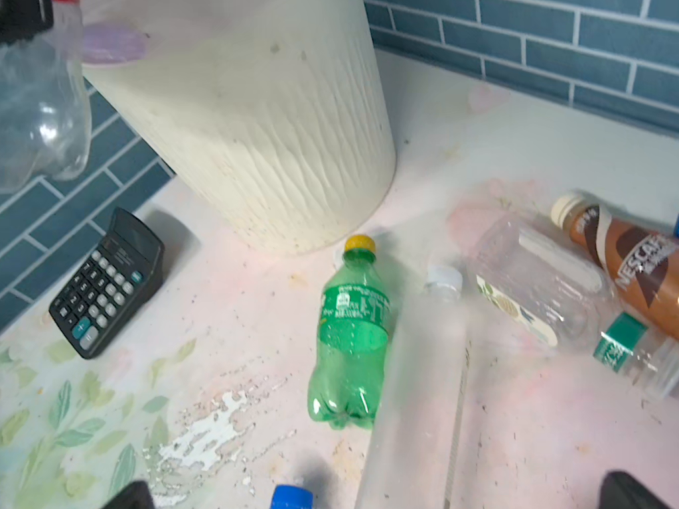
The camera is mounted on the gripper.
Q: Looking at a transparency of this image from the side where it reads correctly, is the white bottle at pixel (539,283) to the left or right?
A: Right.
Q: Copying the photo's arrangement of the white bottle at pixel (539,283) and the black calculator onto a shelf, which side would the black calculator occupy, right or left?
A: Left.
